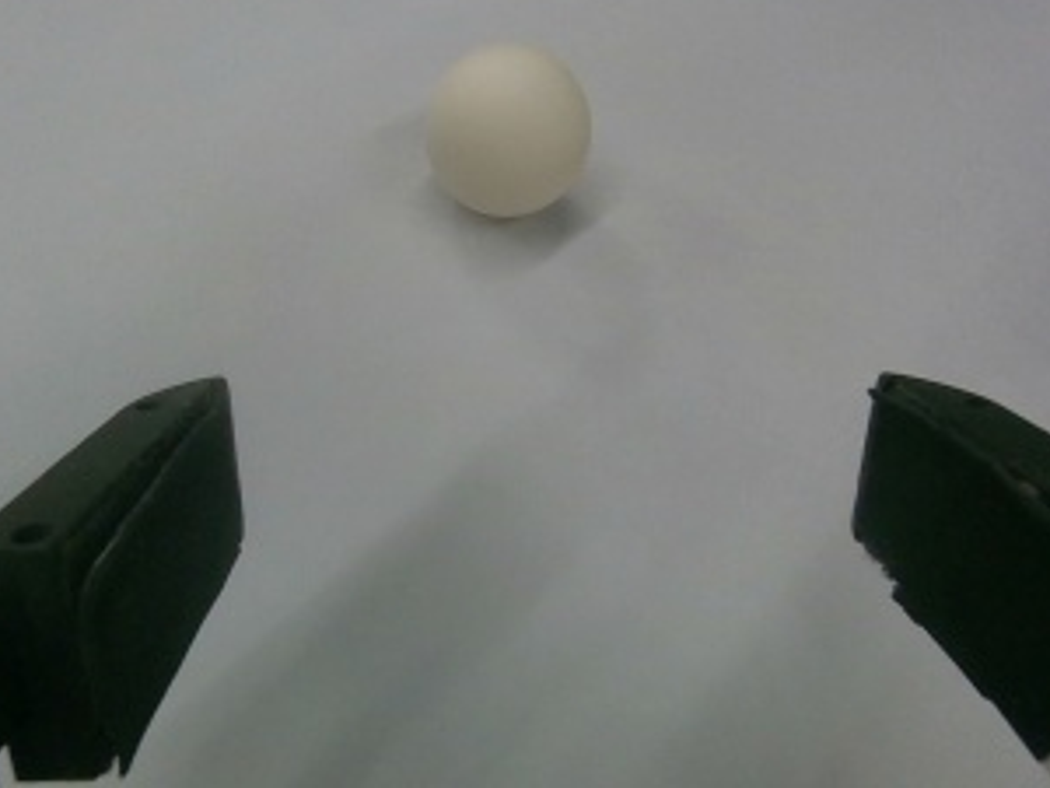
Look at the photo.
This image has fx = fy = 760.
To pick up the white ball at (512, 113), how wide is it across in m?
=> 0.037
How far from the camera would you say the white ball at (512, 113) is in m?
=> 0.165
